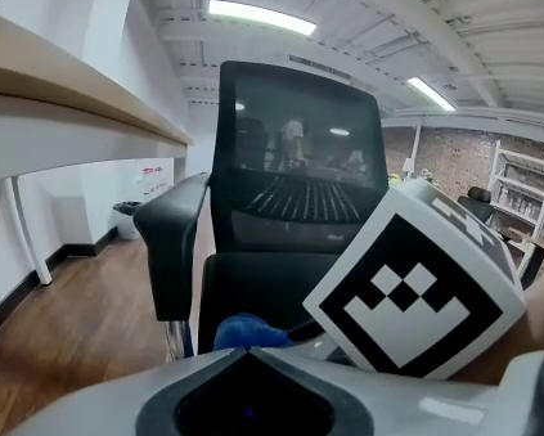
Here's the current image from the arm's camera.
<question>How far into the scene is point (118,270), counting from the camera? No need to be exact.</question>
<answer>971 mm</answer>
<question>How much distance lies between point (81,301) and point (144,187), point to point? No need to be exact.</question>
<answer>1871 mm</answer>
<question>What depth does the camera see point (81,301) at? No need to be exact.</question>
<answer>654 mm</answer>
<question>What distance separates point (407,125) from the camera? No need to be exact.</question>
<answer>4352 mm</answer>
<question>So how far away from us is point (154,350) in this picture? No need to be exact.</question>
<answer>554 mm</answer>
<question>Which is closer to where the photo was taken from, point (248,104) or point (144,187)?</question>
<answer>point (248,104)</answer>
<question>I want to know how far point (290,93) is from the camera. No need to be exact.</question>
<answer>513 mm</answer>
